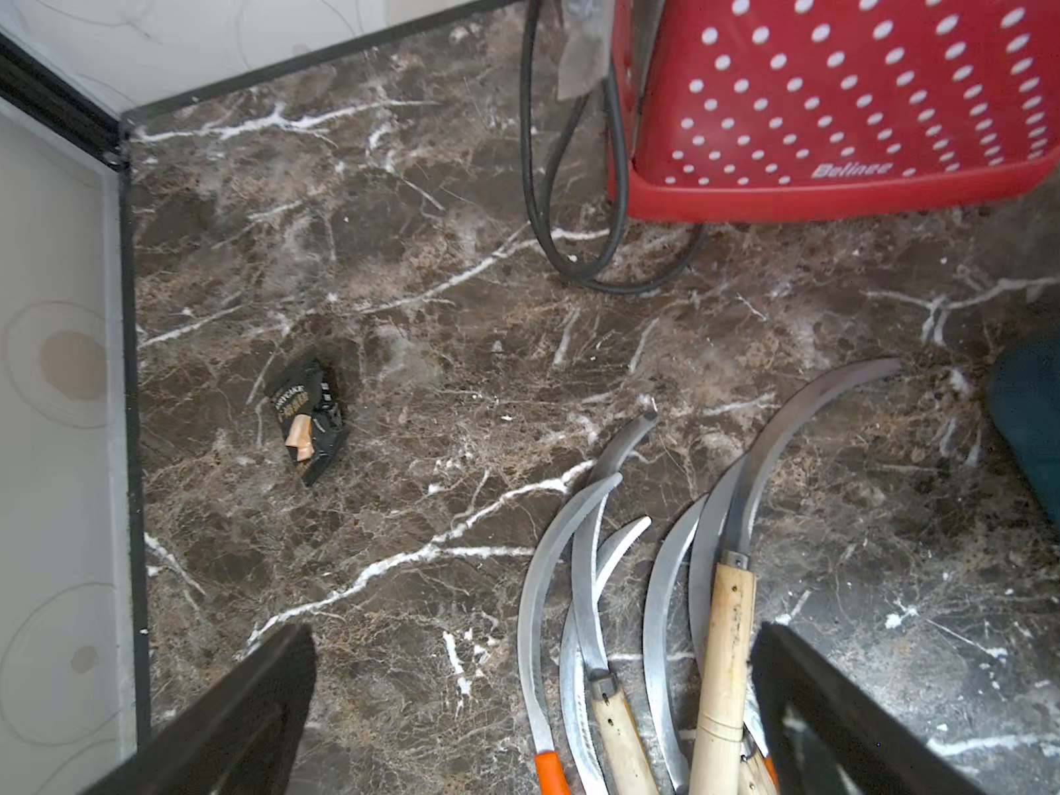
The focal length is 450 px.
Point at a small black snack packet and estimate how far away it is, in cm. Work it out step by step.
Location: (298, 393)
Edges: (291, 367), (327, 465)
Apparent span = √((327 - 291)² + (465 - 367)²) = 104 px
True span ≈ 7.5 cm
Distance from the camera = focal length · true span / apparent span = 450 · 7.5 / 104 = 32.5 cm
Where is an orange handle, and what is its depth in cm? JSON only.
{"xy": [550, 763], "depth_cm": 27.5}
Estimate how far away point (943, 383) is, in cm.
28.9
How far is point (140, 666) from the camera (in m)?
0.352
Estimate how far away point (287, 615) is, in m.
0.315
